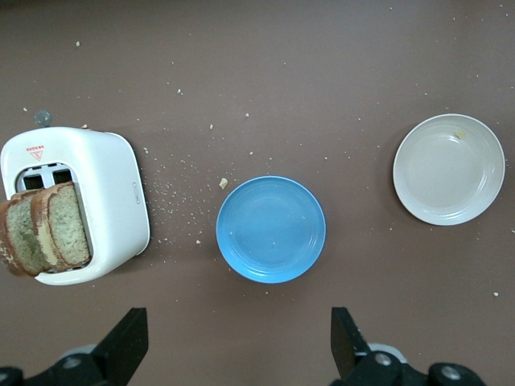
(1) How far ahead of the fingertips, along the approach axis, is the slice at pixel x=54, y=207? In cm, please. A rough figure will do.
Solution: In the pointing direction, the distance still to close between the jaws and the slice at pixel x=54, y=207 is 22 cm.
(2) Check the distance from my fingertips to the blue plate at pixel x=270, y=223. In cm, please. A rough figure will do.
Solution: The distance from the fingertips to the blue plate at pixel x=270, y=223 is 42 cm.
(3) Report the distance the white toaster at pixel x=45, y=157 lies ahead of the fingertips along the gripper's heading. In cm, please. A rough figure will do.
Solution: Ignoring sideways offset, the white toaster at pixel x=45, y=157 is ahead of the fingertips along the tool axis by 26 cm.
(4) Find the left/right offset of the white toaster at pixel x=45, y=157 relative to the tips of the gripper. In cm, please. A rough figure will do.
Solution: Lining my fingers up with the white toaster at pixel x=45, y=157 takes a sideways move of 28 cm left.
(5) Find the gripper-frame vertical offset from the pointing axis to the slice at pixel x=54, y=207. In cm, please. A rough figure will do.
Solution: For the arm to point straight at the slice at pixel x=54, y=207, its up/down shift in the gripper's frame is 3 cm up.
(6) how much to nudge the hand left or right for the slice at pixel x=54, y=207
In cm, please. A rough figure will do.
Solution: The lateral offset of the slice at pixel x=54, y=207 from the gripper fingertips is 25 cm left.
